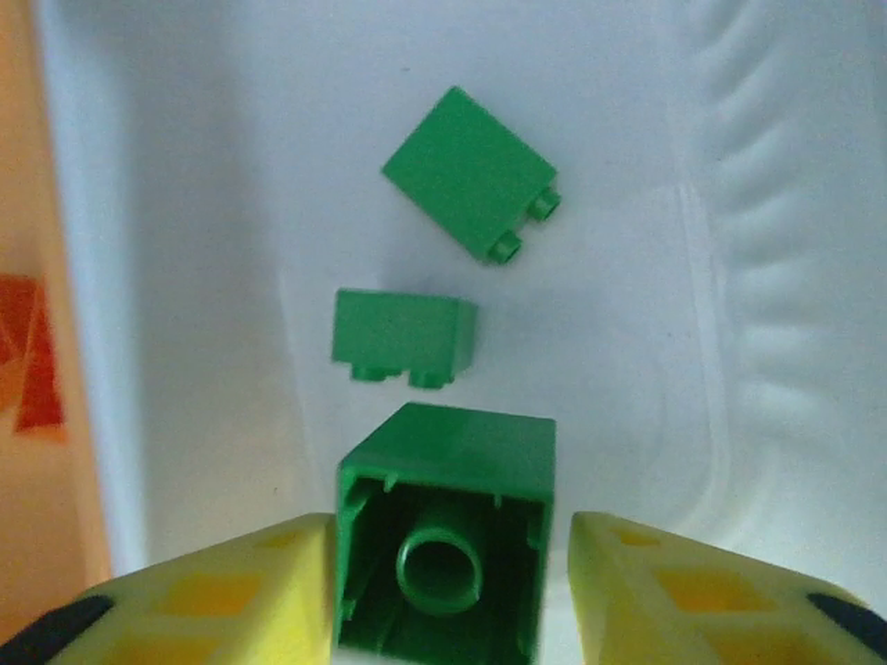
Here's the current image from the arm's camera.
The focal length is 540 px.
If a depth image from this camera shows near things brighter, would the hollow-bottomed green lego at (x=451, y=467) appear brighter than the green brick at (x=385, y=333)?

yes

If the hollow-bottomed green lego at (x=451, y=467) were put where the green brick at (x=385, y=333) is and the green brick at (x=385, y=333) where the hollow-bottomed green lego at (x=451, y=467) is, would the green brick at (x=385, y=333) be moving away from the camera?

no

